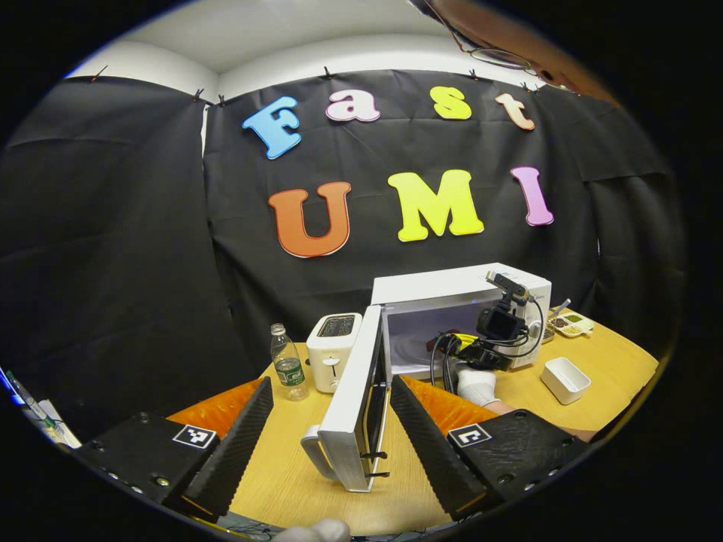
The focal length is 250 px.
In camera coordinates, the white toaster at x=330, y=350 has a depth of 46.2cm.
From where the picture was taken, the white microwave at x=460, y=290 is about 46.0cm away.
Looking through the camera, the spot at x=313, y=256 is about 83.0cm away.
Seen from the camera, the spot at x=161, y=260 lies at a depth of 57.7cm.
